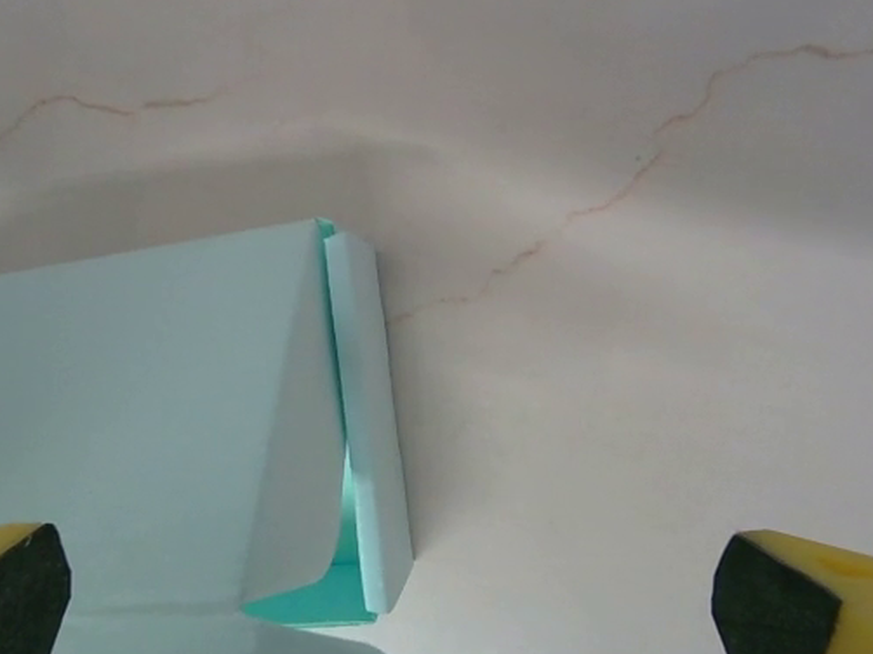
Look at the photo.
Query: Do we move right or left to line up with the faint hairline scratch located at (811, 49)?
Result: right
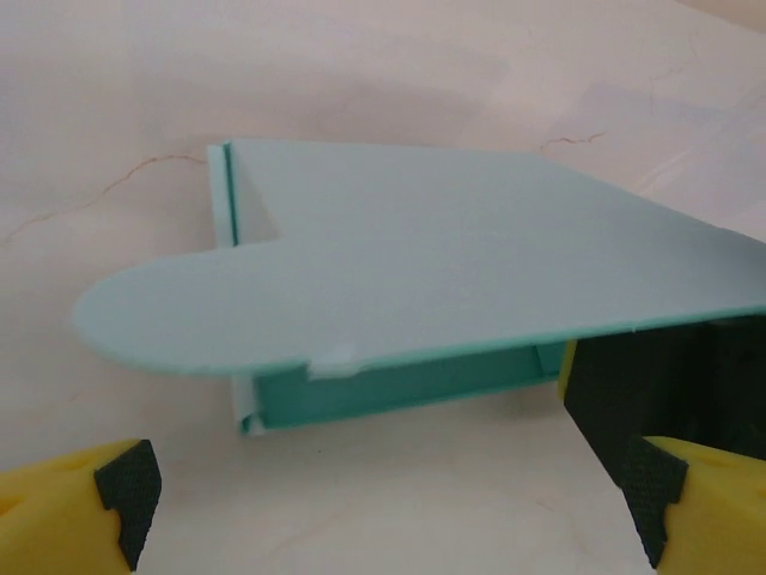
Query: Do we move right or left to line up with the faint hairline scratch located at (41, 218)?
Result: left
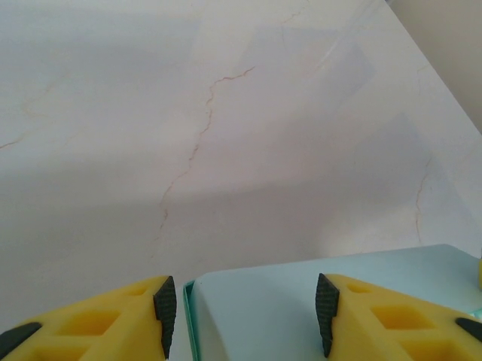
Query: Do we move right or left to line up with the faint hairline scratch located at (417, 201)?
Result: right
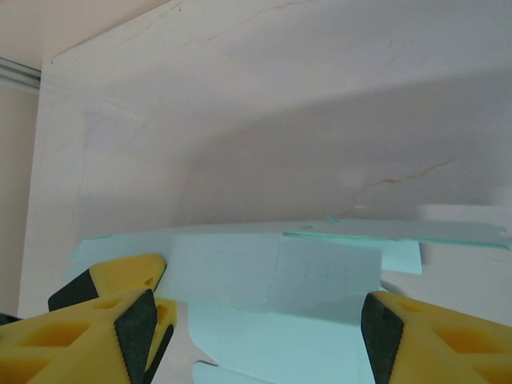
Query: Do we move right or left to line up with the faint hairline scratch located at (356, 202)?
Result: right
